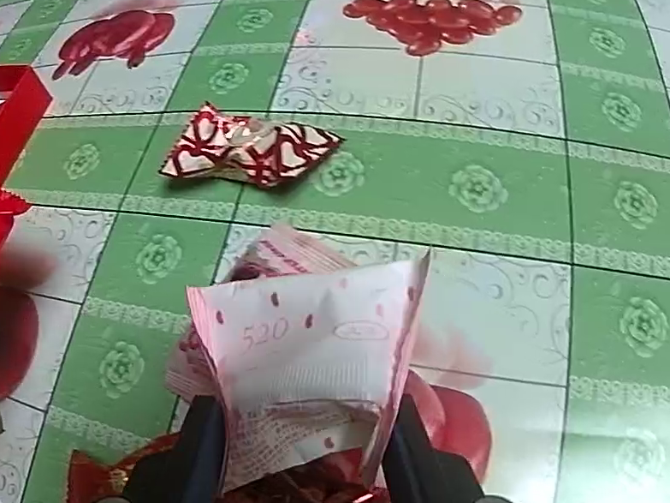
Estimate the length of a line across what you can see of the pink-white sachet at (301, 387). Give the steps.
True size ≈ 4.3 cm
Endpoints: (297, 274), (304, 464)
Size in pixels = √((304 - 297)² + (464 - 274)²) = 190 px
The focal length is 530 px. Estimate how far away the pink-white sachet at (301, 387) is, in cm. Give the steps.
Depth = focal length × true size / size in pixels = 530 × 4.3 / 190 = 12.0 cm
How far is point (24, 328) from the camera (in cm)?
21.4
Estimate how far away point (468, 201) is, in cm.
19.6
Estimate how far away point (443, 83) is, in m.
0.224
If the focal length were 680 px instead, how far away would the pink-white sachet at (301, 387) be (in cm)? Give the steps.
Depth = focal length × true size / size in pixels = 680 × 4.3 / 190 = 15.4 cm
